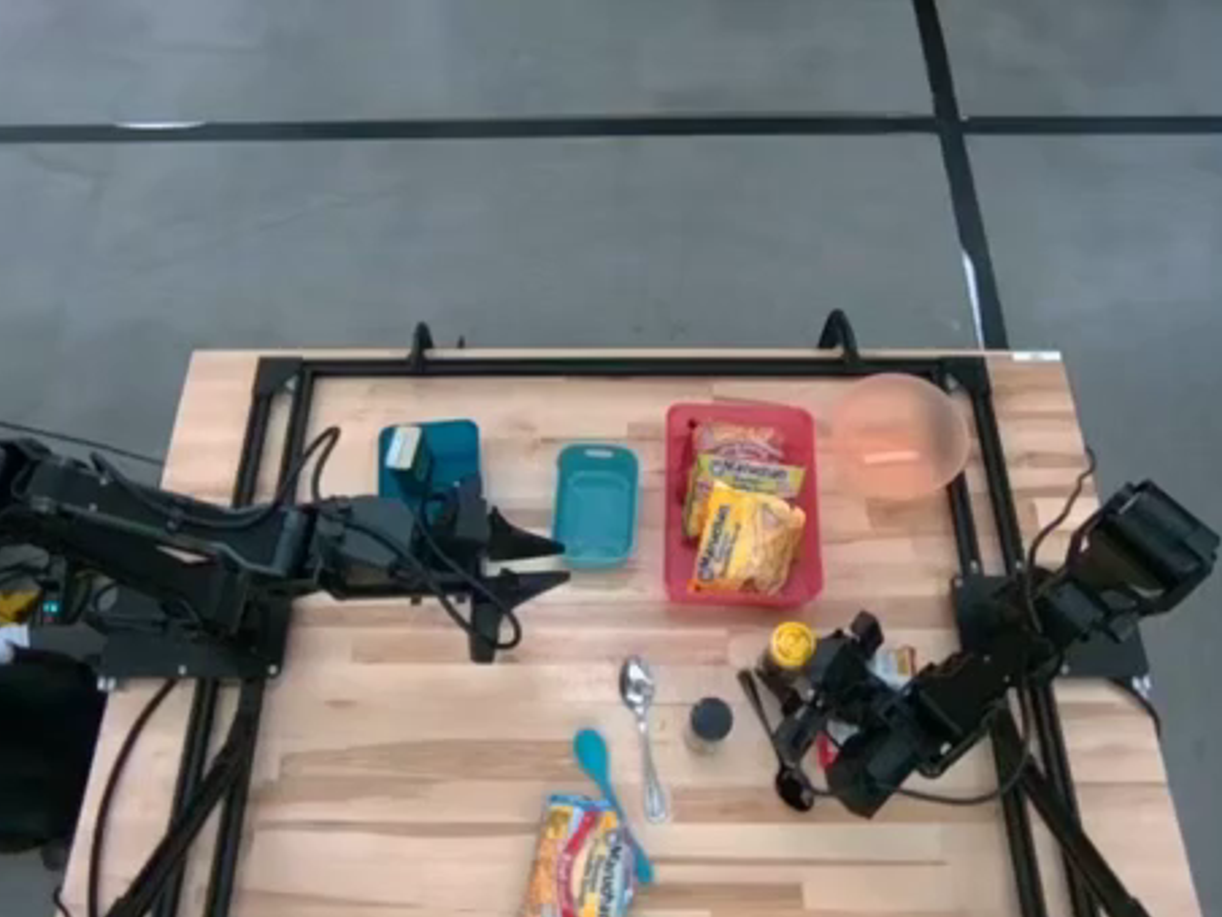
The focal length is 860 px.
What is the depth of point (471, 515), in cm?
73.3
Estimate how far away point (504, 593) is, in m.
0.756
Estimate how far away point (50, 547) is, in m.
0.766
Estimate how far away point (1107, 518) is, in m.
0.674
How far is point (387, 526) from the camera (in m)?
0.688
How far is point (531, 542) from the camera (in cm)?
81.6
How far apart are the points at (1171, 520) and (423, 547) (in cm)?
60.3
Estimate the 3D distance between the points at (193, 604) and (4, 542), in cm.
20.9
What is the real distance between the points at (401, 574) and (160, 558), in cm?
27.3
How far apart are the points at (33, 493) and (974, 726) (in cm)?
82.0
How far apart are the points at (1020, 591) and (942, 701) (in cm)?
17.0
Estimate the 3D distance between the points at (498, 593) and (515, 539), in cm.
6.8
